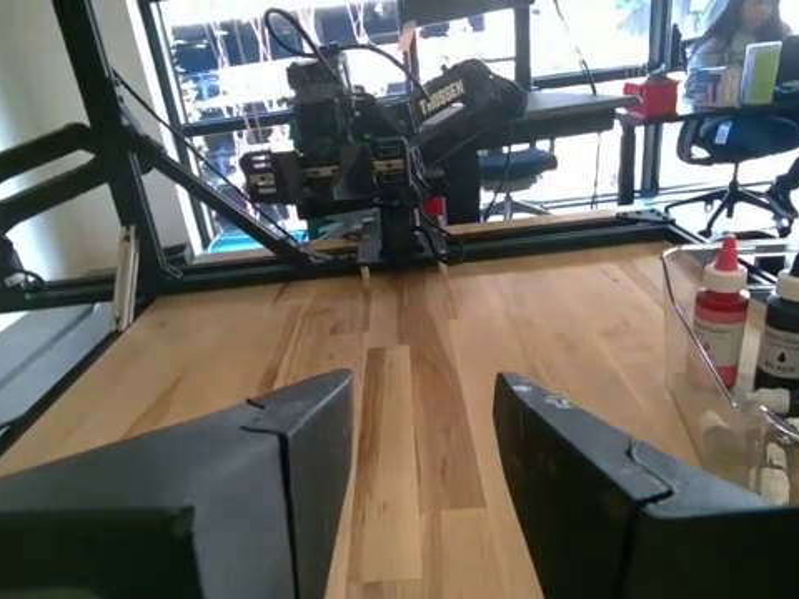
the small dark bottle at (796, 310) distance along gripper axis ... 244 millimeters
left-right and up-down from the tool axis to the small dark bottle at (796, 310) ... Right by 273 millimeters; down by 78 millimeters
